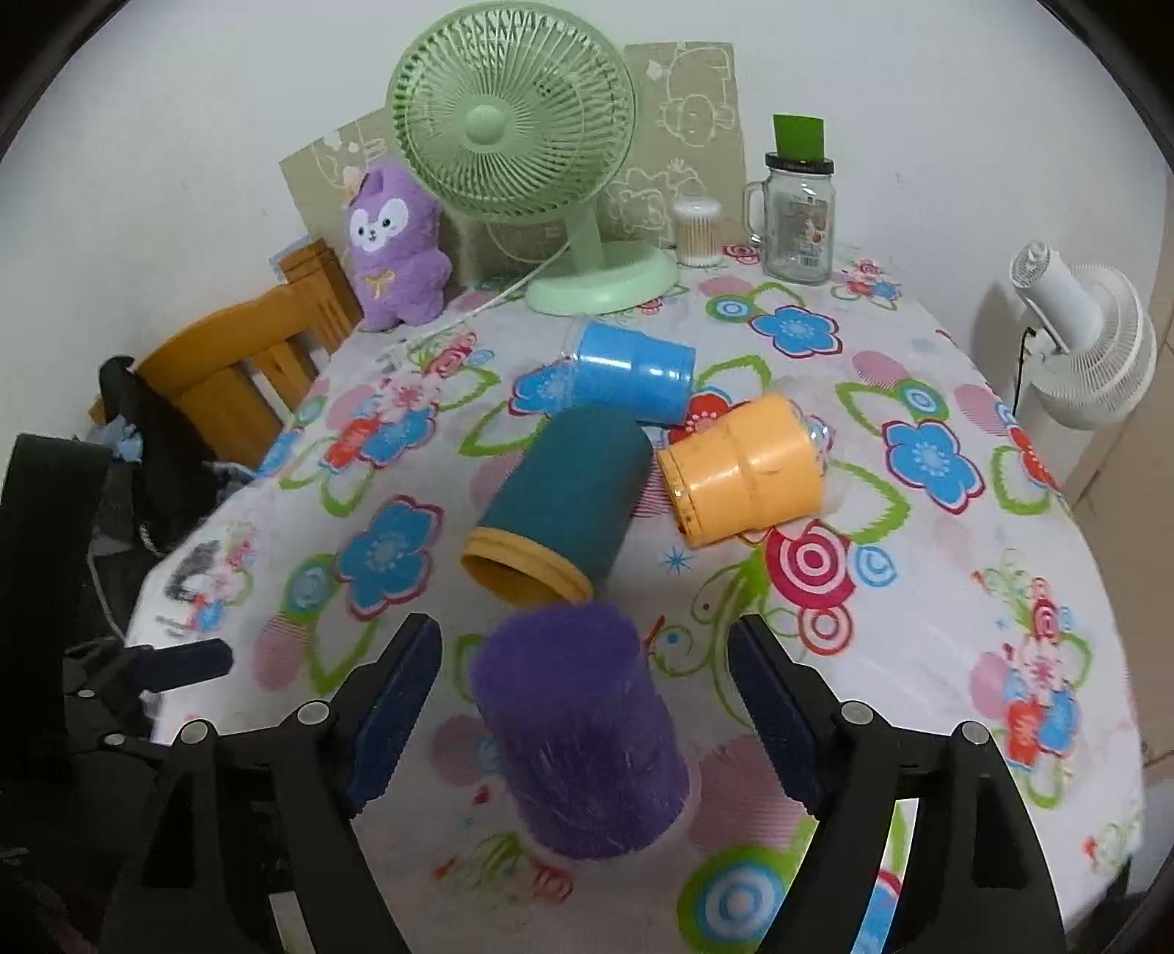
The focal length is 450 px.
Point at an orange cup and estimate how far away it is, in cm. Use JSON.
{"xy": [742, 467], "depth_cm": 19.9}
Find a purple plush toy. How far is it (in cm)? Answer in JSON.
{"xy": [397, 246], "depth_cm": 43.2}
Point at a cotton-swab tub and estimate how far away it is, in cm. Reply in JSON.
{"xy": [698, 232], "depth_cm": 42.8}
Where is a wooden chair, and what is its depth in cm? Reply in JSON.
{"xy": [240, 354], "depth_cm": 58.4}
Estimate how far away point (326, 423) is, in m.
0.404
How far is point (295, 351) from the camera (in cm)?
60.5
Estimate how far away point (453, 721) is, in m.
0.201
